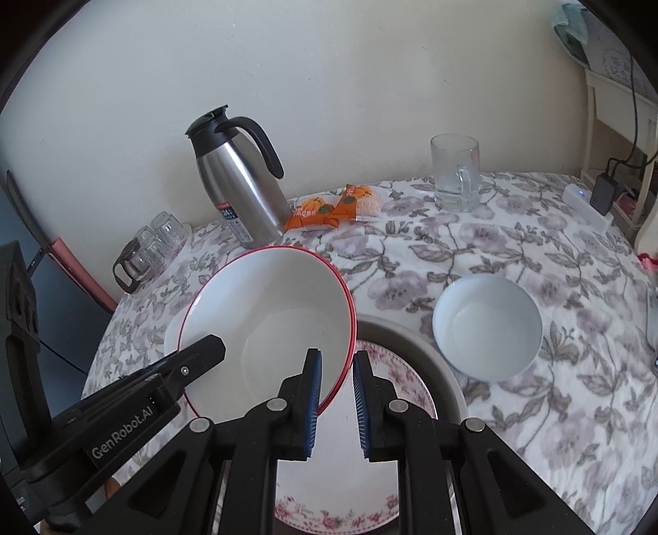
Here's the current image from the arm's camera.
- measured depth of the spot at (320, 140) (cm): 46.5
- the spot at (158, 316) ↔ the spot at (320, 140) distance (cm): 51.8
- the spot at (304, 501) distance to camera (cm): 16.2
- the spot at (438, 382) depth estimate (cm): 18.2
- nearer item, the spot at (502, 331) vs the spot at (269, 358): spot at (269, 358)
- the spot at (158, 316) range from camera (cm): 45.7
